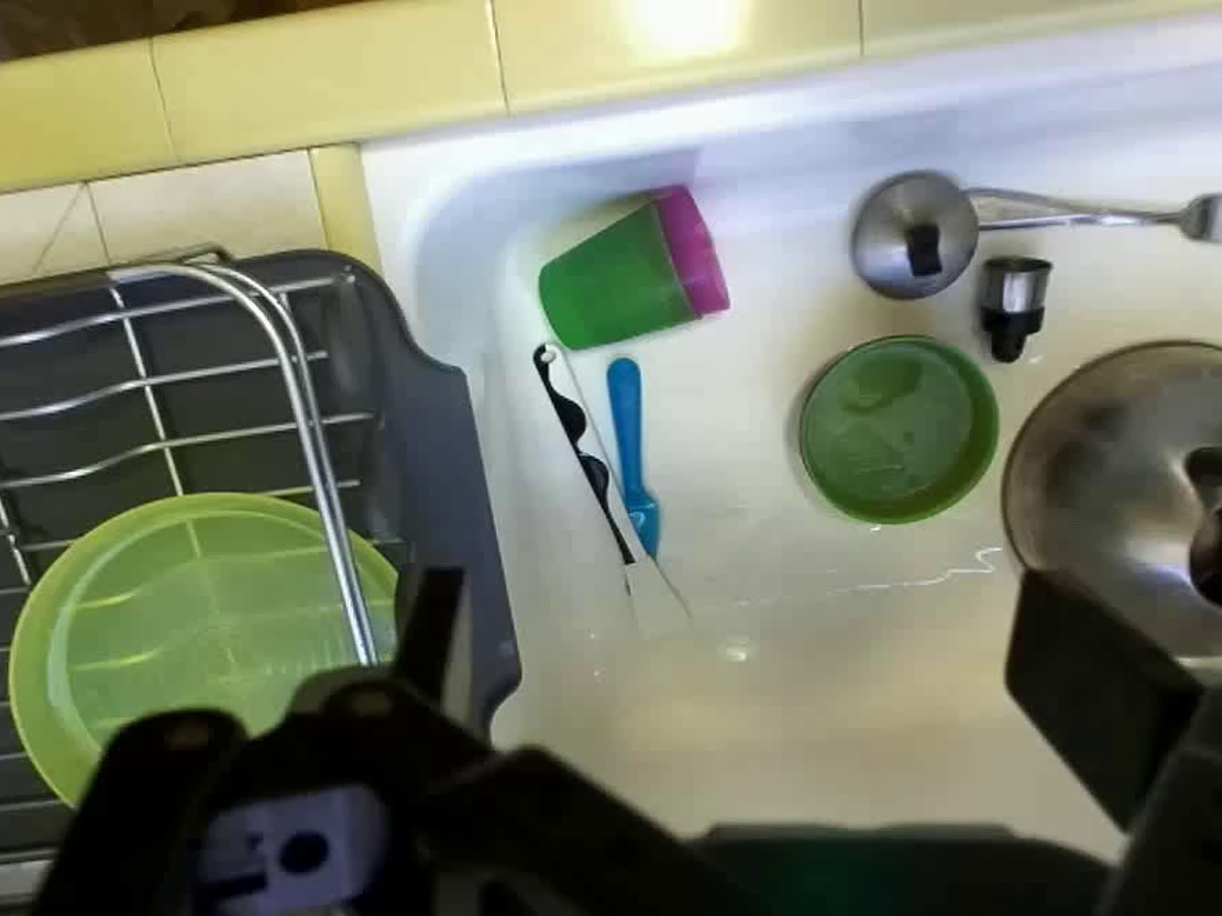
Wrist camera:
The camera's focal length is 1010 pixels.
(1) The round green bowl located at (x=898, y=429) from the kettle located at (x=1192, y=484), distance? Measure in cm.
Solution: 16.9 cm
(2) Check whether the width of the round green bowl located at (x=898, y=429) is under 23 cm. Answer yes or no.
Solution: yes
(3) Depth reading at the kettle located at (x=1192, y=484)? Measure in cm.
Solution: 58.0 cm
